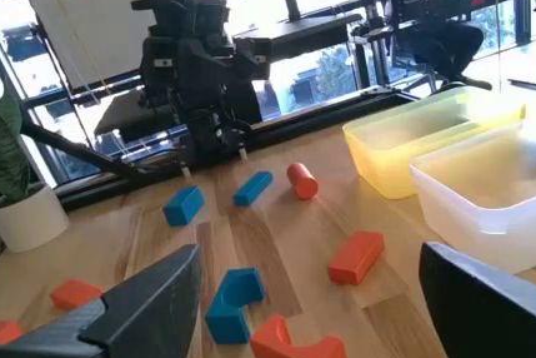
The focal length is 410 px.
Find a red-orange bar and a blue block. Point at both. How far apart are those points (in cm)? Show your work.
Red-orange bar: pixel (359, 253), depth ≈ 37.0 cm
Blue block: pixel (239, 291), depth ≈ 36.3 cm
Gap in the image plane ≈ 11.3 cm
Depth gap = 37.0 − 36.3 = 0.7 cm
Total distance = √(gap in the image plane² + depth gap²) = √(11.3² + 0.7²) = 11.3 cm
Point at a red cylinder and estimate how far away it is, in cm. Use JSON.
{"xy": [302, 182], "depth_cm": 52.0}
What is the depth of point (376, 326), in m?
0.308
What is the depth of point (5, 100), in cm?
58.2
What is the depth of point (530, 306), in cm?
6.9
